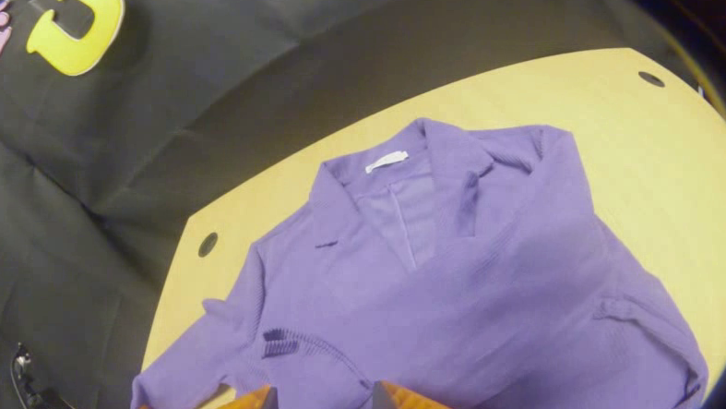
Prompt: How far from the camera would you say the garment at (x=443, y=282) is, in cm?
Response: Estimated at 19.5 centimetres.

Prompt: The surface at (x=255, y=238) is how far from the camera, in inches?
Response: About 16.0 inches from the camera.

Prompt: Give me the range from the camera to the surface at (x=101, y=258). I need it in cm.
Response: The surface at (x=101, y=258) sits about 59.1 centimetres away.

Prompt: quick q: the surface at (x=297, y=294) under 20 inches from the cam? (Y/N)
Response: Y.

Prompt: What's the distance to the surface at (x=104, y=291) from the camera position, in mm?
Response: About 590 millimetres from the camera.

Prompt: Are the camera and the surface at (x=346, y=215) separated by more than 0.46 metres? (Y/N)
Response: N.

